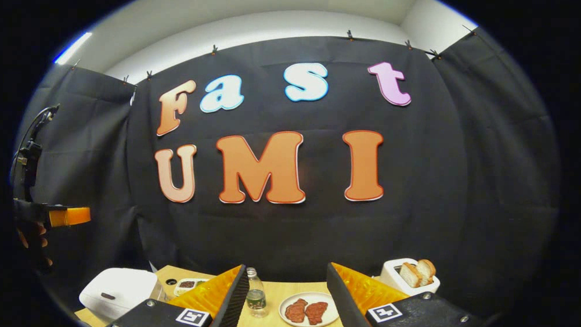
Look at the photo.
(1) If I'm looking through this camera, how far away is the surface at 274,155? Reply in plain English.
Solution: The scene depth at the surface at 274,155 is 29.0 in.
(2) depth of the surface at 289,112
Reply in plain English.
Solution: The distance from the camera to the surface at 289,112 is 29.4 in.
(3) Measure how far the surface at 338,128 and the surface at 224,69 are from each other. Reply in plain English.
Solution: The actual distance between the surface at 338,128 and the surface at 224,69 is close to 25.7 in.
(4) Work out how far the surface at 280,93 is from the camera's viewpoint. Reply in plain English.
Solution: Measured from the camera, the surface at 280,93 is 29.9 in away.
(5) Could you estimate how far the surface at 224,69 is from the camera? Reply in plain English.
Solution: The estimated depth of the surface at 224,69 from the camera is 31.5 in.
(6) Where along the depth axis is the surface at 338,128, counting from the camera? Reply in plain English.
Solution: The surface at 338,128 appears at a camera distance of 28.5 in.
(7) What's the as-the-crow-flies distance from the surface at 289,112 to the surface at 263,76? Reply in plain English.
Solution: The surface at 289,112 and the surface at 263,76 are 9.8 in apart.
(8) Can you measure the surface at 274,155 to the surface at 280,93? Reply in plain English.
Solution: As the crow flies, the surface at 274,155 to the surface at 280,93 is 12.3 in.
